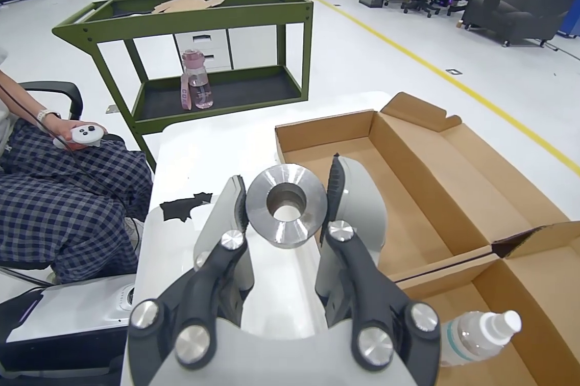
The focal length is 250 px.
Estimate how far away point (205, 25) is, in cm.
67.6
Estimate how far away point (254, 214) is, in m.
0.111
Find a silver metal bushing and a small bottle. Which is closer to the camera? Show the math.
Silver metal bushing: pixel (288, 184), depth ≈ 11.6 cm
Small bottle: pixel (477, 335), depth ≈ 19.0 cm
Depths: 11.6 < 19.0
Closer: silver metal bushing
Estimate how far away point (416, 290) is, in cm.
27.9
